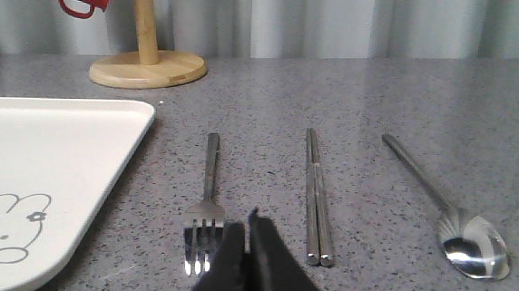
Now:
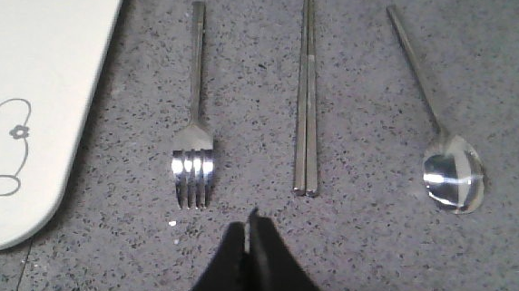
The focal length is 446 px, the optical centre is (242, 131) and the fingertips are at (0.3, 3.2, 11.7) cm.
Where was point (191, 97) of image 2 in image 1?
[204, 191]
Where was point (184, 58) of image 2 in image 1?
[199, 168]
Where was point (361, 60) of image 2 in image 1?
[364, 168]
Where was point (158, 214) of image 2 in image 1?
[165, 281]
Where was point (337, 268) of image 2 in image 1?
out of view
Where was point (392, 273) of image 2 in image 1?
out of view
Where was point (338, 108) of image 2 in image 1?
[347, 200]
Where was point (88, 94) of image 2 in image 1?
[105, 188]
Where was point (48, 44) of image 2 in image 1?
[76, 159]
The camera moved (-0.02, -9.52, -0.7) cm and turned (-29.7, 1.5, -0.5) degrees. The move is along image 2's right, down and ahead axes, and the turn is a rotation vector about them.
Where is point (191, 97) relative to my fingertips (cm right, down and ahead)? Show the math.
Same point in image 1: (204, 191)
Lens distortion: small
Corrected for the turn = (204, 191) rotated by (29.7, -1.5, 0.5) degrees = (189, -50)
Parallax in y = -50 - 97 = -147 px
Pixels from centre = -50 - 131 = -181 px
Depth = (focal length · move down - pixels from centre · move ahead) / parallax = (446 · (-9.52) - (-181) · (-0.7)) / (-147) = (-4245.92 - 126.7) / (-147) = -4372.62 / (-147) = 29.7 cm
Right of the camera = (x - centre x) · depth / focal length = (191 - 242) · 29.7 / 446 = -3.4 cm
Down from the camera = (y - centre y) · depth / focal length = (97 - 131) · 29.7 / 446 = -2.3 cm
Offset = (right, down, depth) - fingertips = (-3.4, -2.3, 29.7) - (0.3, 3.2, 11.7) = (-3.7, -5.5, 18.0) cm
Between the fingers? no
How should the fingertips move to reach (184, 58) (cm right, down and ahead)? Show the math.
Same point in image 1: (199, 168)
Lens distortion: small
Corrected for the turn = (199, 168) rotated by (29.7, -1.5, 0.5) degrees = (183, -77)
Parallax in y = -77 - 58 = -135 px
Pixels from centre = -77 - 131 = -208 px
Depth = (focal length · move down - pixels from centre · move ahead) / parallax = (446 · (-9.52) - (-208) · (-0.7)) / (-135) = (-4245.92 - 145.6) / (-135) = -4391.52 / (-135) = 32.5 cm
Right of the camera = (x - centre x) · depth / focal length = (184 - 242) · 32.5 / 446 = -4.2 cm
Down from the camera = (y - centre y) · depth / focal length = (58 - 131) · 32.5 / 446 = -5.3 cm
Offset = (right, down, depth) - fingertips = (-4.2, -5.3, 32.5) - (0.3, 3.2, 11.7) = (-4.5, -8.5, 20.8) cm
Between the fingers? no
